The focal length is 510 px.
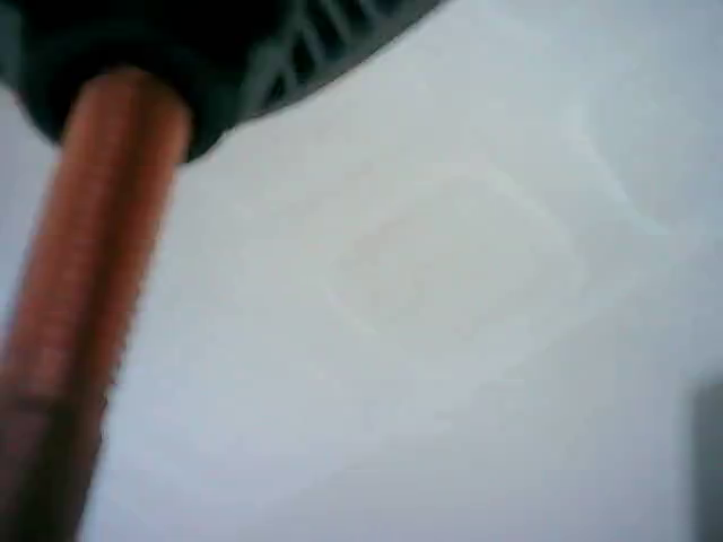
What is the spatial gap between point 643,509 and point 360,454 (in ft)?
0.350

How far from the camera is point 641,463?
20.0 centimetres

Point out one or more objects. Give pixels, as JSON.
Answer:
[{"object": "copper bolt shaft", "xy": [92, 294]}, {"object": "black sleeve", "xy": [205, 116]}]

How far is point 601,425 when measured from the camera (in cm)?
21.3

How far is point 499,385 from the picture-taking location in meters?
0.229

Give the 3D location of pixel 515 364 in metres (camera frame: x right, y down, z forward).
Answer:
(0.074, 0.046, 0.236)

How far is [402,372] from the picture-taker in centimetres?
23.8

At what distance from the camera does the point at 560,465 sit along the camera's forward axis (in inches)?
7.96

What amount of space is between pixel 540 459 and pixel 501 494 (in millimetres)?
22

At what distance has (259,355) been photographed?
0.823ft

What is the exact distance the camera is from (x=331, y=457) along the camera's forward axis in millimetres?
212

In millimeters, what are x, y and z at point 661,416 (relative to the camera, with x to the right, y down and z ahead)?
(127, 63, 213)

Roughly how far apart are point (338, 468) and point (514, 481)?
0.069 metres

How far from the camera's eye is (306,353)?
0.818 feet

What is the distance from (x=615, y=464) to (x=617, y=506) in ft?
0.053
